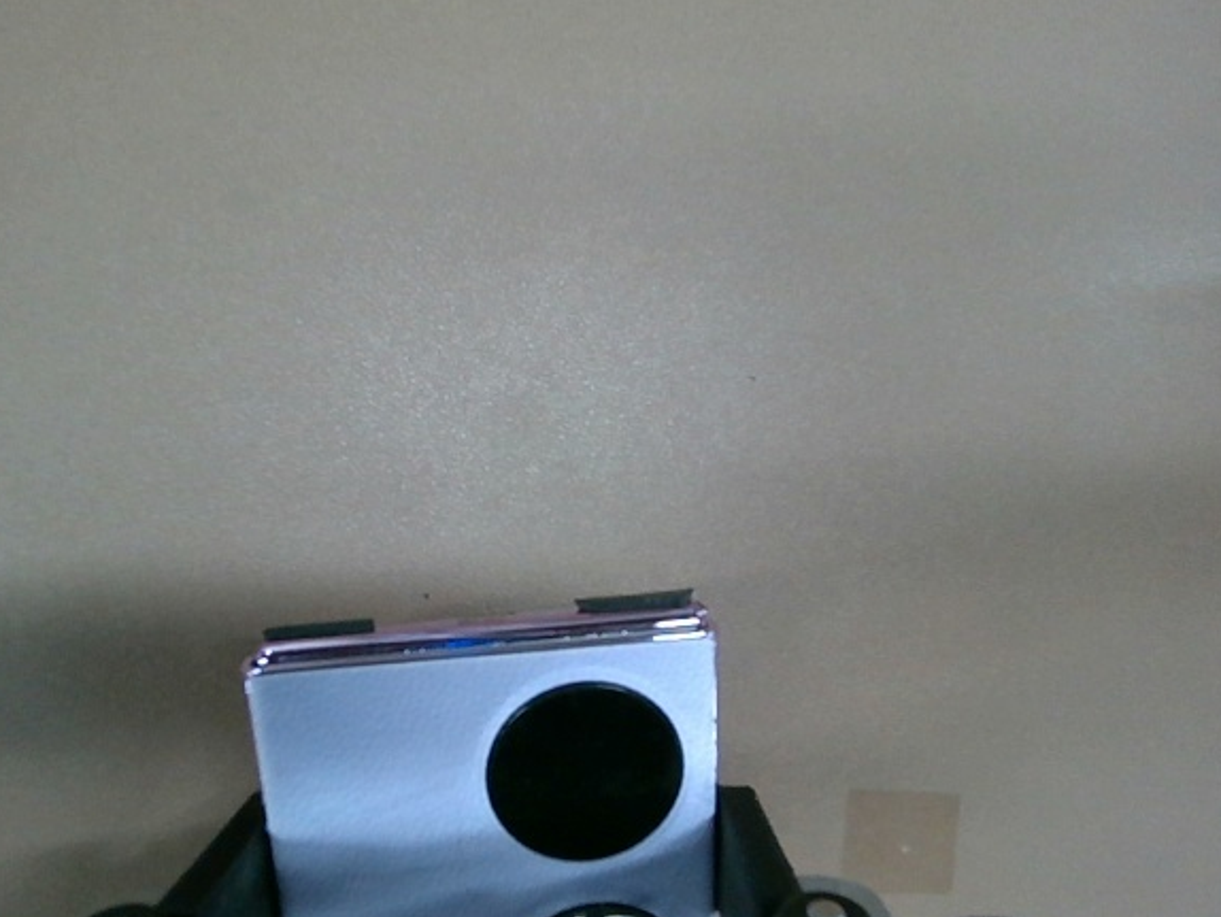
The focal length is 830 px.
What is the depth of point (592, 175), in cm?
17.8
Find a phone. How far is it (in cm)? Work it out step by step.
Position in the image: (492, 786)
Endpoints: (269, 823), (713, 795)
Apparent span = sqrt((713 - 269)^2 + (823 - 795)^2) = 445 px
True span ≈ 7.1 cm
Depth = focal length * true span / apparent span = 830 * 7.1 / 445 = 13.2 cm
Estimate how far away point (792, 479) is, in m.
0.186
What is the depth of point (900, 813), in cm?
19.1
